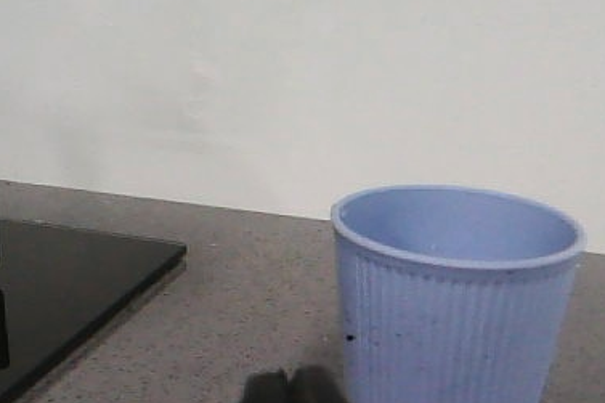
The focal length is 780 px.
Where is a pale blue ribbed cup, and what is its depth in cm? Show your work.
Pixel: (454, 272)
Edge pixels: (343, 326), (545, 381)
Span in the image = sqrt((545 - 343)**2 + (381 - 326)**2) = 209 px
True span ~ 6.7 cm
Depth = focal length * true span / span in the image = 780 * 6.7 / 209 = 25.0 cm
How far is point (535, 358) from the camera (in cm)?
24.9
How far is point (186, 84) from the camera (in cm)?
59.6
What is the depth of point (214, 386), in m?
0.366
